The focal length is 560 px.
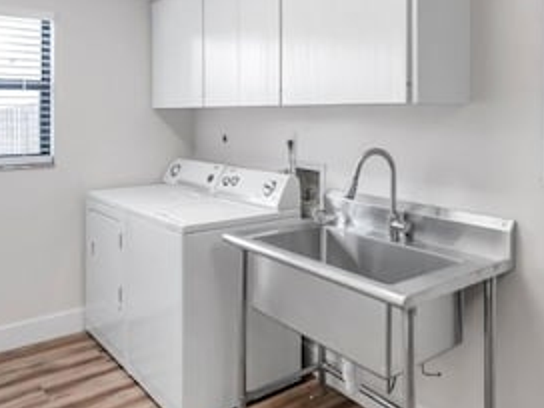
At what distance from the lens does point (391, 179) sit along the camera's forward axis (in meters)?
2.37

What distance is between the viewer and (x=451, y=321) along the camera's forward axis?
2.00 meters

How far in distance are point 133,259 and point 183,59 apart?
1.20 meters

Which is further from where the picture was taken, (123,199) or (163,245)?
(123,199)

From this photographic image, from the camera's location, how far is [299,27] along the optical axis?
2.34m

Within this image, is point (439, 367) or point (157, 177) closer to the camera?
point (439, 367)

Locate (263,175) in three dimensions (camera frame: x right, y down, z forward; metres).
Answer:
(-0.03, -0.17, 2.96)

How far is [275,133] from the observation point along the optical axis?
3.15 metres

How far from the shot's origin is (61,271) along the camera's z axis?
12.1 ft

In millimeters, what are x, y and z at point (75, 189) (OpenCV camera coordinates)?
(-1170, -124, 3653)

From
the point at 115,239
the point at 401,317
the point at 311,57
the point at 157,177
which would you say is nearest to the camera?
the point at 401,317

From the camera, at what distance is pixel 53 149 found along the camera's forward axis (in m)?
3.55

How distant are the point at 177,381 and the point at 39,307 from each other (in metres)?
1.40

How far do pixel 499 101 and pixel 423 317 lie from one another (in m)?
0.80

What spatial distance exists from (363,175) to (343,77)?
59cm

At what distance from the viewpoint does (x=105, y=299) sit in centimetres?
340

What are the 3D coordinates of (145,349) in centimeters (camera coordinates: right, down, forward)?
(-57, 66, 292)

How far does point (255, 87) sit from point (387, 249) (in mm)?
1028

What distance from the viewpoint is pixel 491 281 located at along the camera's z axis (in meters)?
1.94

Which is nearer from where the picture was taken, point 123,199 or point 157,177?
point 123,199

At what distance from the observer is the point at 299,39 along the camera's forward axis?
92.7 inches

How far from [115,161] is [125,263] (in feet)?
3.00

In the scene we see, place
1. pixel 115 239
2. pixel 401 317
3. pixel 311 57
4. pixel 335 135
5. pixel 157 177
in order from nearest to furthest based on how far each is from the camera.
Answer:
pixel 401 317
pixel 311 57
pixel 335 135
pixel 115 239
pixel 157 177
